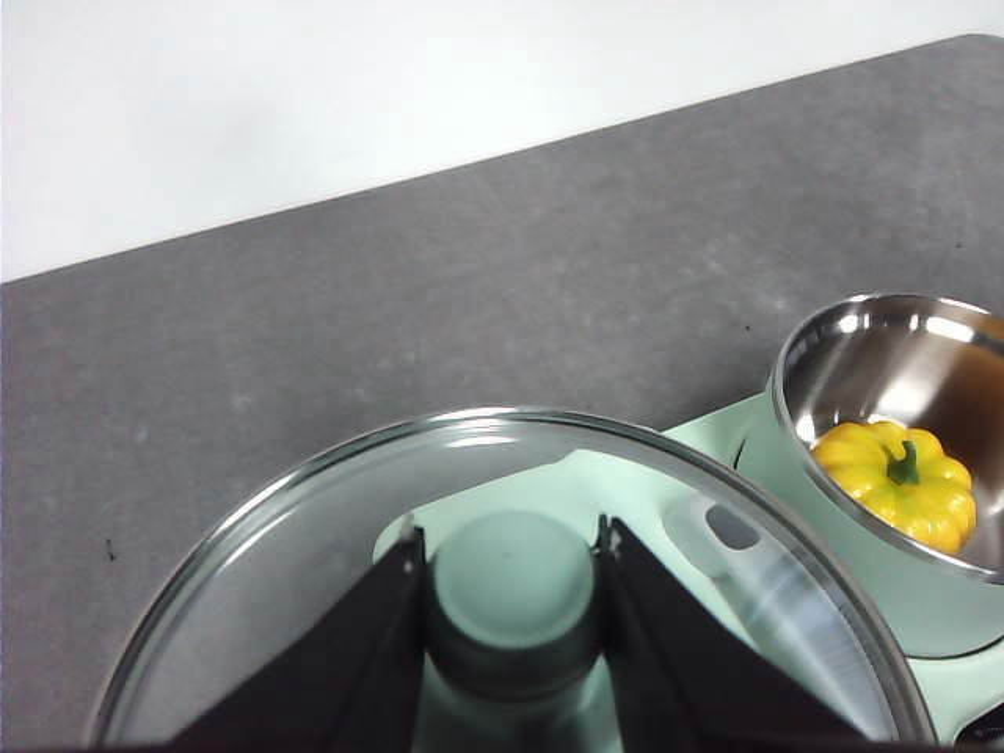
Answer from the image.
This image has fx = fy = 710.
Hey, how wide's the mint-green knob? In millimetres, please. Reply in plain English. Maybe 25 millimetres.
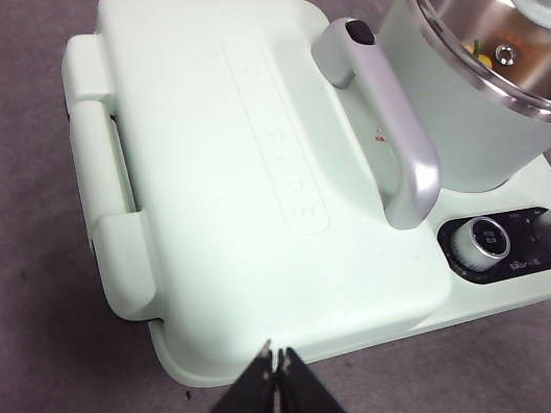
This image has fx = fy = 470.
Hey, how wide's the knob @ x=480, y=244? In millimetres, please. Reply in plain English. Maybe 38 millimetres.
